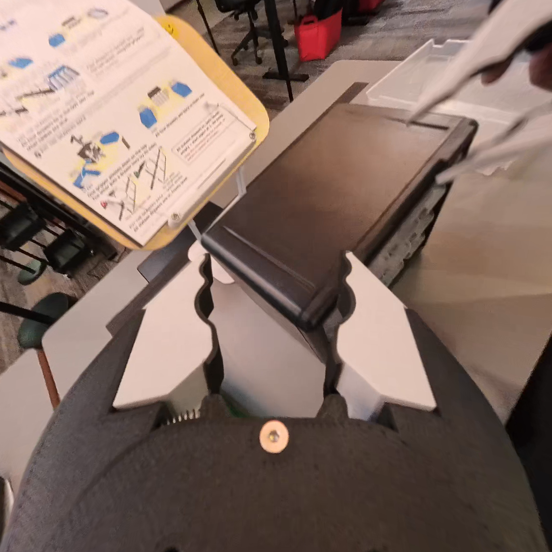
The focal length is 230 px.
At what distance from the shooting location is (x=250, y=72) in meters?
2.62

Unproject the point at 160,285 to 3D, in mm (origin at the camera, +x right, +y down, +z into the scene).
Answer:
(-266, 22, 532)

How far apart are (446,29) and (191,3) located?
5.14 metres

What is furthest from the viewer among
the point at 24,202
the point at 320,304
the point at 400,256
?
the point at 24,202

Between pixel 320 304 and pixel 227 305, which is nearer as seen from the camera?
pixel 320 304

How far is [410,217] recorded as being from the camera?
217 millimetres

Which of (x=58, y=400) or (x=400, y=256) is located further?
(x=58, y=400)

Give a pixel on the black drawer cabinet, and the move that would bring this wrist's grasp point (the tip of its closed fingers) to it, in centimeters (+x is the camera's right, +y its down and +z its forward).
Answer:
(337, 191), offset (6.0, -6.7, 7.4)

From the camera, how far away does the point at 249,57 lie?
2.85 meters

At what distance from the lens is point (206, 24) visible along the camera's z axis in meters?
2.34

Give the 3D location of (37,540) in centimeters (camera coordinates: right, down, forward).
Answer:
(-4.1, 4.5, 4.0)

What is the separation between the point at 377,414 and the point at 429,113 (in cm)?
30.5

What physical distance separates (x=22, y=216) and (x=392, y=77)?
2141 mm

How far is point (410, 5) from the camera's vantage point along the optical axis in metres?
2.34

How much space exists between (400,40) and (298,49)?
0.94 meters

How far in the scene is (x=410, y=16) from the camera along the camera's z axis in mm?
2233

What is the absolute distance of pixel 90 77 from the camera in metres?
0.32

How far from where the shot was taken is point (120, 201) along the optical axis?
13.07 inches
